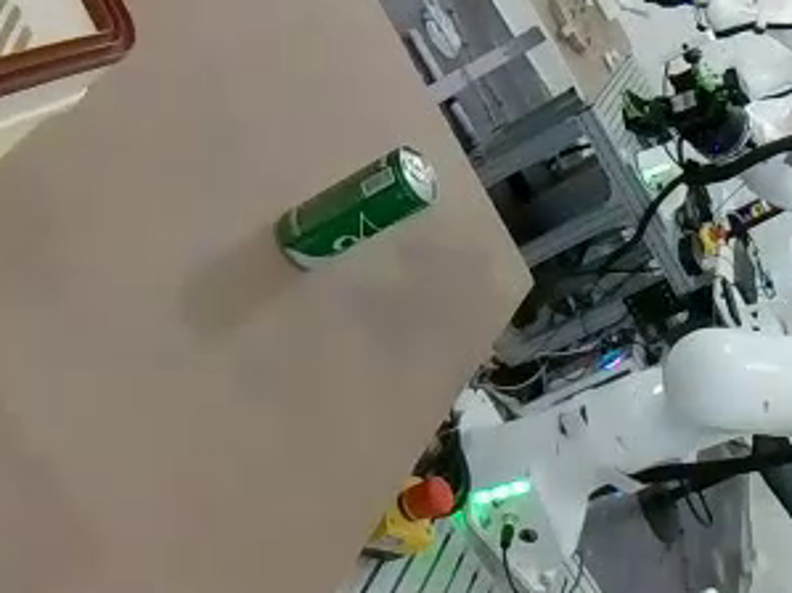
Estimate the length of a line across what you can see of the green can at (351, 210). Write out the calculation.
Actual size ≈ 13.9 cm
Opposite edges: (285, 247), (431, 167)
Apparent size = √((431 − 285)² + (247 − 167)²) = 166 px
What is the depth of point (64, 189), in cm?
57.2
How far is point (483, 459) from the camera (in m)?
1.134
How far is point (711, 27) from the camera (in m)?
2.676
